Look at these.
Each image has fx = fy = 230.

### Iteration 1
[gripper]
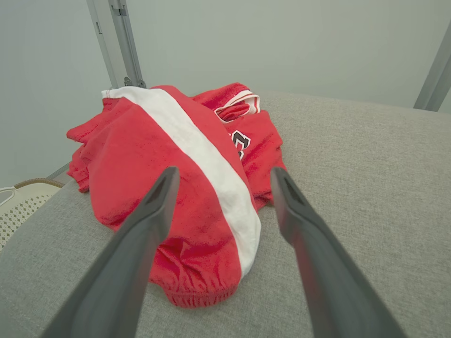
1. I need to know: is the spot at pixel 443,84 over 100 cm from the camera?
No.
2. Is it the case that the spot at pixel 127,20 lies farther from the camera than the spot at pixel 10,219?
Yes.

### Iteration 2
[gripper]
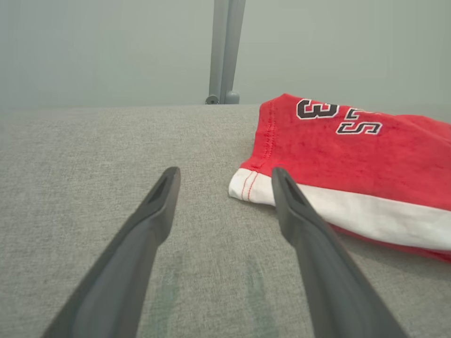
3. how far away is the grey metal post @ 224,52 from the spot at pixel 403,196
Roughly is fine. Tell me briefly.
roughly 51 cm
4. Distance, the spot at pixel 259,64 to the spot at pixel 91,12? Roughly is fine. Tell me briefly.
39 cm or so.
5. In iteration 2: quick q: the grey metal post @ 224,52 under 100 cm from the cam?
Yes.
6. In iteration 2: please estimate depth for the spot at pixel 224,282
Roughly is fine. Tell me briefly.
14 cm or so.

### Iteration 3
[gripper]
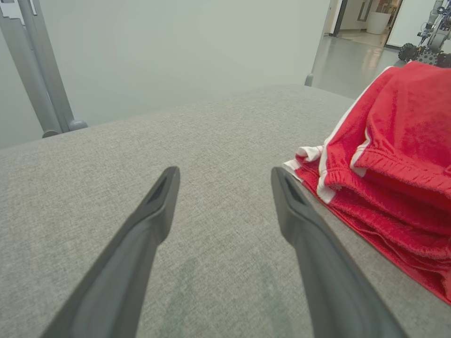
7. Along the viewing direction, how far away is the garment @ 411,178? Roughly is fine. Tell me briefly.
15 cm.

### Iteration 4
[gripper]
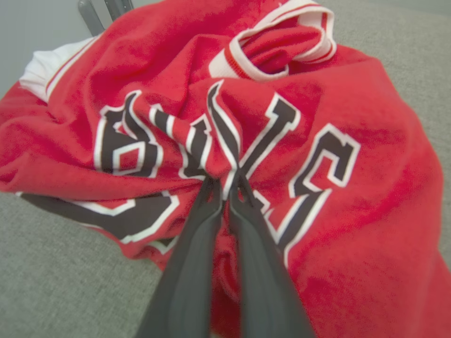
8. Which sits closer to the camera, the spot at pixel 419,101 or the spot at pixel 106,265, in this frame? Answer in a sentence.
It's the spot at pixel 106,265.
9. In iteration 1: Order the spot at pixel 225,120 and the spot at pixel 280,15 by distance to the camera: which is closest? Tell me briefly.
Looks like the spot at pixel 225,120.
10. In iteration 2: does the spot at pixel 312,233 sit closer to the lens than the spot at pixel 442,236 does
Yes.
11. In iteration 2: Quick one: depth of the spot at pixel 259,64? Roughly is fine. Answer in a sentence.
It's about 59 cm away.
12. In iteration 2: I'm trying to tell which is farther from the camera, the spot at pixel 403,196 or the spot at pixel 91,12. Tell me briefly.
the spot at pixel 91,12
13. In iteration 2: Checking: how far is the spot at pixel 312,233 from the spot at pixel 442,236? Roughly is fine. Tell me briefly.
~12 cm
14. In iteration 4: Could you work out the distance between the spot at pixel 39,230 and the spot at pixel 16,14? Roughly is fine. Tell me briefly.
Around 59 cm.
